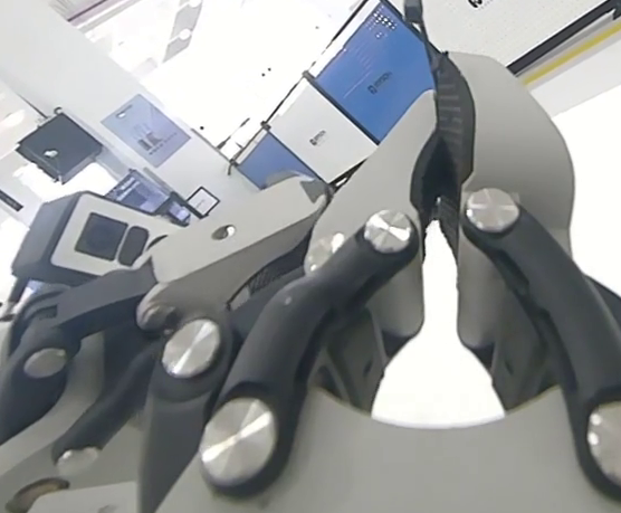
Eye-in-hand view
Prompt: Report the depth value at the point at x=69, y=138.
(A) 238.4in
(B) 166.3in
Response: (A) 238.4in

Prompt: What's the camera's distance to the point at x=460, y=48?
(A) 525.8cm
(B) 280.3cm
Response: (B) 280.3cm

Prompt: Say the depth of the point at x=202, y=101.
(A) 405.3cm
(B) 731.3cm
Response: (B) 731.3cm

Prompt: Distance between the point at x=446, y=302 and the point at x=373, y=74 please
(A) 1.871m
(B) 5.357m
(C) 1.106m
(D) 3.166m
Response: (D) 3.166m

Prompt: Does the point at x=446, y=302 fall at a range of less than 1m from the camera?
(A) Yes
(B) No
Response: (A) Yes

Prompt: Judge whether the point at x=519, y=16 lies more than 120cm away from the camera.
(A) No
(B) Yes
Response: (B) Yes

